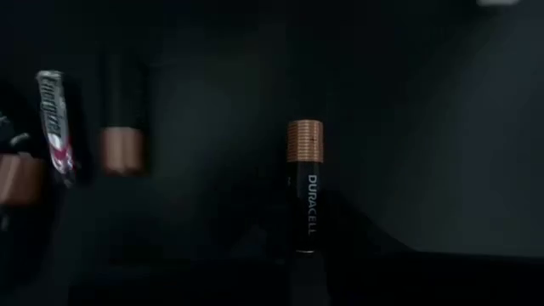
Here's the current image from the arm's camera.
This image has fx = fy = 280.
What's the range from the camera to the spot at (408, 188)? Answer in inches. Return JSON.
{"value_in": 5.4}
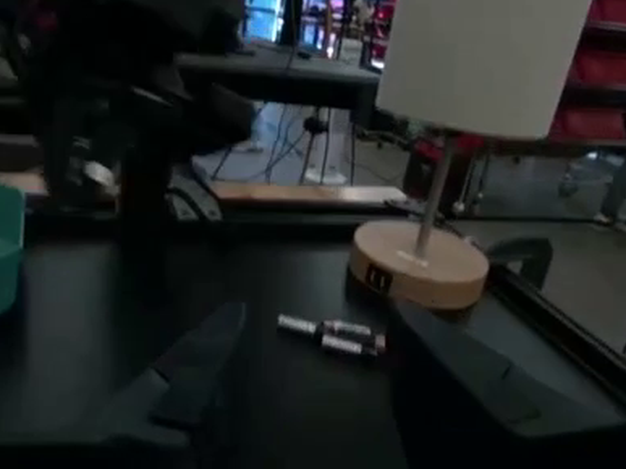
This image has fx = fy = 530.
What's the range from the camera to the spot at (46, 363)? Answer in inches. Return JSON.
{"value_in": 13.7}
